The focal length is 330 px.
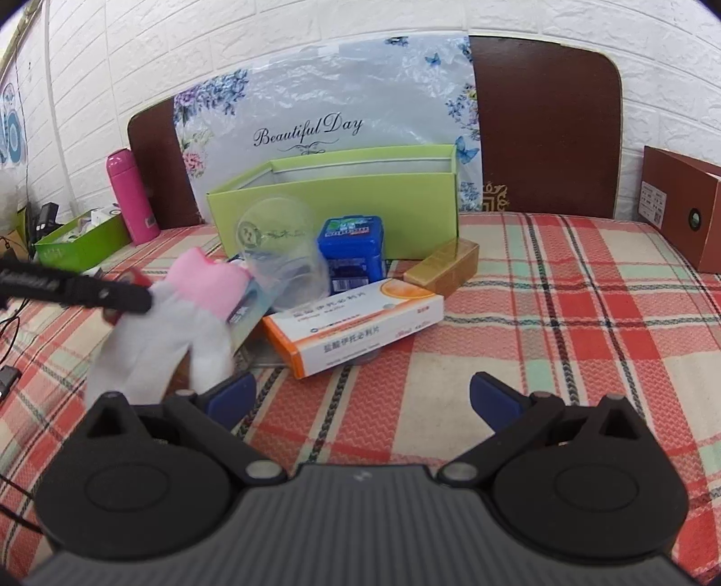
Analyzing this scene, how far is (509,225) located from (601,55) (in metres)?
0.285

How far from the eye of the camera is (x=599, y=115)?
311mm

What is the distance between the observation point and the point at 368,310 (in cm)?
22.3

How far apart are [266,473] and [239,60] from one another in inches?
22.14

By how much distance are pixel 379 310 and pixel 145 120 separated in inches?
23.97

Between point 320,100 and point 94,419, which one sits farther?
point 320,100

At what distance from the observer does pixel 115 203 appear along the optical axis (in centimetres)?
63.7

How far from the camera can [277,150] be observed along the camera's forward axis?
0.461 metres

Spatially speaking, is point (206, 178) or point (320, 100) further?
point (206, 178)

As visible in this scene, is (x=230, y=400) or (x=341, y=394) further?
(x=341, y=394)

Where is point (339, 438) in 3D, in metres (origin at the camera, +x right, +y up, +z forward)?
(-0.012, -0.085, 0.180)

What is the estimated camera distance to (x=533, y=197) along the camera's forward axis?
0.403 meters

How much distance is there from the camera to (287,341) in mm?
196

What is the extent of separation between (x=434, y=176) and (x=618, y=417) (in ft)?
0.814

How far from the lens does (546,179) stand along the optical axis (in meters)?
0.383

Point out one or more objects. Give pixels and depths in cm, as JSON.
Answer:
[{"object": "small green tray", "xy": [81, 239], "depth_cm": 45.6}, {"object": "blue tin", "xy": [352, 248], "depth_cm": 26.8}, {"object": "orange-and-white medicine box", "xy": [356, 329], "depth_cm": 20.3}, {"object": "gold box", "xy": [444, 268], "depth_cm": 26.6}]

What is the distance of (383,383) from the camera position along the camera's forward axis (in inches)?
8.30

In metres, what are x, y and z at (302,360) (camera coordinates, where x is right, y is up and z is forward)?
(-0.034, -0.039, 0.186)
